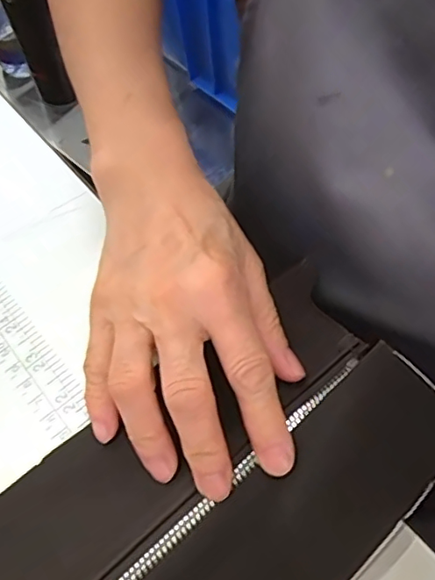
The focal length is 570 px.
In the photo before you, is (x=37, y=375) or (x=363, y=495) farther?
(x=37, y=375)

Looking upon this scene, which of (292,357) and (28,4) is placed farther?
(28,4)

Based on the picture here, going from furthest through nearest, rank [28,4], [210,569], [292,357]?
[28,4], [292,357], [210,569]

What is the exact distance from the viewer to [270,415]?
0.233 meters

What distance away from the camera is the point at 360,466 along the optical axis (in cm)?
23.7

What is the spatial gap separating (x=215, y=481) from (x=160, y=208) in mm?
116

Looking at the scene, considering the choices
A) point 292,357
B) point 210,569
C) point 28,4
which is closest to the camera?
point 210,569

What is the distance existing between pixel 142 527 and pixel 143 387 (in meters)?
0.056

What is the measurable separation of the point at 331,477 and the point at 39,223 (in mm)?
192

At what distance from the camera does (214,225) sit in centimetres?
24.6

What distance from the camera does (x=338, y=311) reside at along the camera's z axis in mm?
288

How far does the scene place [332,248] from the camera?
26.9cm

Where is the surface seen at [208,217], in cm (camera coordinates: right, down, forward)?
(-0.4, -3.2, 24.9)

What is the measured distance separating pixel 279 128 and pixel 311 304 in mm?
88

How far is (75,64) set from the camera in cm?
29.8

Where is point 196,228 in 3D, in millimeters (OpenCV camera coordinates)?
(-9, -26, 243)

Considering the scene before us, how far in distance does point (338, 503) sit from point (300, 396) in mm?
46

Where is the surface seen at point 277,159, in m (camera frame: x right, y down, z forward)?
(0.029, -0.063, 0.274)

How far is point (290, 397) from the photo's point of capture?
10.06 inches

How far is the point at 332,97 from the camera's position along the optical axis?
228 millimetres

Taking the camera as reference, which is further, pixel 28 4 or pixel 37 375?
pixel 28 4

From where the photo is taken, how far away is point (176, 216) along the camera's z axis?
0.248 metres

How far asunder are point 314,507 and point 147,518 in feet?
0.216
